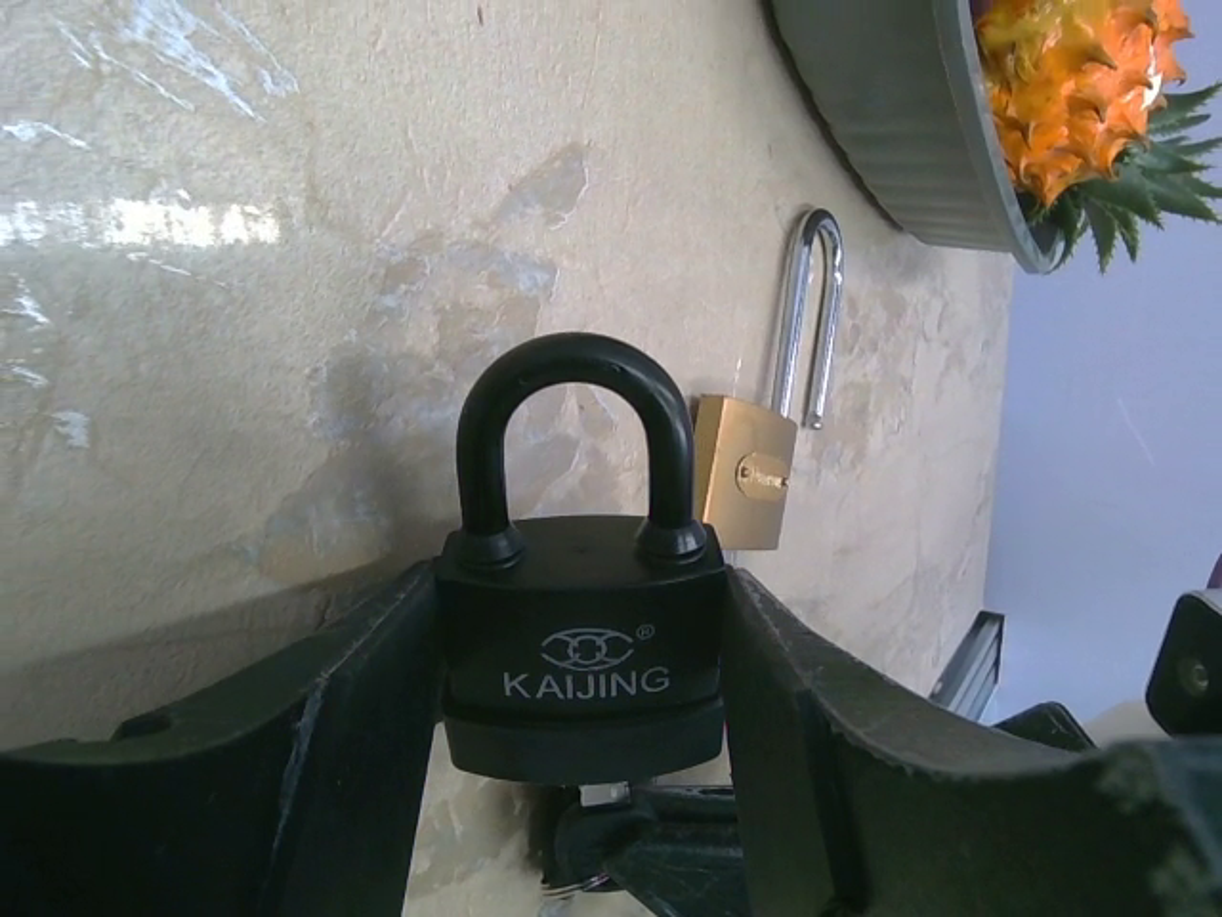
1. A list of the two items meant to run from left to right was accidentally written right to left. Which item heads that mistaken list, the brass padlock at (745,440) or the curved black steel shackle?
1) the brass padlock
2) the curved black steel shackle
1
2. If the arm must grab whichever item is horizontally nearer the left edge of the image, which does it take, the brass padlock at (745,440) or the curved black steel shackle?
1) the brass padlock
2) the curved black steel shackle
2
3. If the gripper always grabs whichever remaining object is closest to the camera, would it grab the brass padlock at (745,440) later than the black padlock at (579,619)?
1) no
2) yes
2
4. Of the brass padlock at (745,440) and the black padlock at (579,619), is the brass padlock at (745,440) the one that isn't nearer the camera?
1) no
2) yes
2
